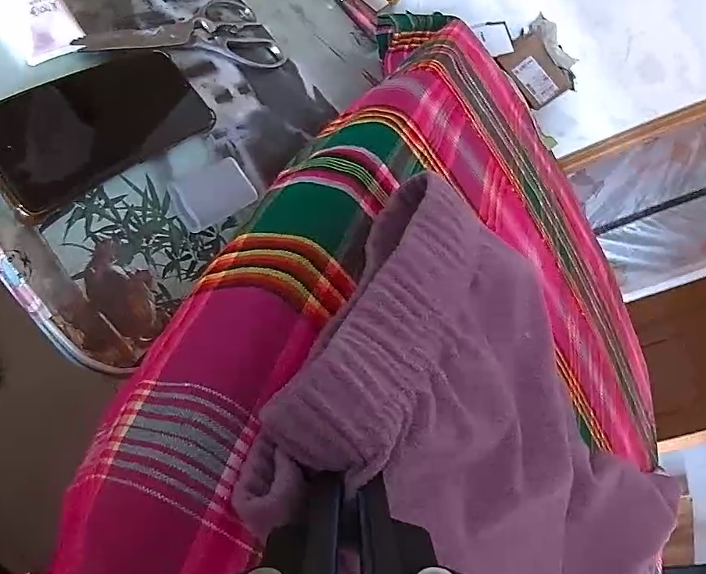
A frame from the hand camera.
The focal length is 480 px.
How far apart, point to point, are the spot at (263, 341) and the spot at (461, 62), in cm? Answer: Roughly 39.6 centimeters in a straight line.
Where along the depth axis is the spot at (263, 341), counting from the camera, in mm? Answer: 138 millimeters or so.
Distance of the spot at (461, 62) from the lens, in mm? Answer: The spot at (461, 62) sits about 426 millimeters away.
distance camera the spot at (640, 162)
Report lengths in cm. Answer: Looks like 156.8 centimeters.
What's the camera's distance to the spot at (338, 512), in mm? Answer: 95 millimeters.
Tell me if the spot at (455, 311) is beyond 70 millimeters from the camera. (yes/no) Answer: Yes
